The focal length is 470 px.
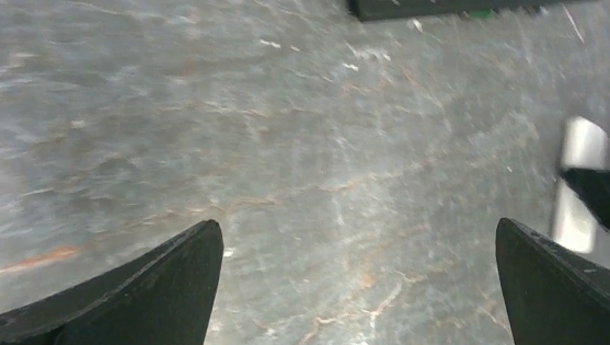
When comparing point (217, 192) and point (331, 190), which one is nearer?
point (217, 192)

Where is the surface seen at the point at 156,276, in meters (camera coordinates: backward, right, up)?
(-0.111, -0.033, -0.023)

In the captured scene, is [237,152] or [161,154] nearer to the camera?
[161,154]

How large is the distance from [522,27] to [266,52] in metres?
0.266

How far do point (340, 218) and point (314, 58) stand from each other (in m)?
0.109

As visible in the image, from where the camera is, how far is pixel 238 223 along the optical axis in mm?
292

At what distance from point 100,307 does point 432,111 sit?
1.040ft

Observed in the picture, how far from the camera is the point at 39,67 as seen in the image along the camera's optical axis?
24.3 centimetres

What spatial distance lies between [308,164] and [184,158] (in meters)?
0.079

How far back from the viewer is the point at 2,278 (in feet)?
0.781

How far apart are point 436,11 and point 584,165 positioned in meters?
0.257

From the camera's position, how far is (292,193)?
1.015ft

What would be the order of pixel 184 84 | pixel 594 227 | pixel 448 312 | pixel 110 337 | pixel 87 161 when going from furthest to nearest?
pixel 594 227, pixel 448 312, pixel 184 84, pixel 87 161, pixel 110 337

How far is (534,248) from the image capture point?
0.115 metres

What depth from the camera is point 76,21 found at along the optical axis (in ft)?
0.822

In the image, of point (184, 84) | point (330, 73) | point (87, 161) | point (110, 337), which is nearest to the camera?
point (110, 337)

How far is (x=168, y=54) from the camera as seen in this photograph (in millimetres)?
271

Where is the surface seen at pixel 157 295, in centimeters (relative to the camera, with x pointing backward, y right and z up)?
(-11.1, -3.3, -2.8)

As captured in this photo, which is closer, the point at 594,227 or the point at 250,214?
the point at 250,214

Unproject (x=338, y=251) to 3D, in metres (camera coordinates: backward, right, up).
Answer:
(-0.327, 0.024, -0.054)

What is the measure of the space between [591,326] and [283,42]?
10.07 inches

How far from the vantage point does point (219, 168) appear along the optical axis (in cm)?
28.6

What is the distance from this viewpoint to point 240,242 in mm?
293
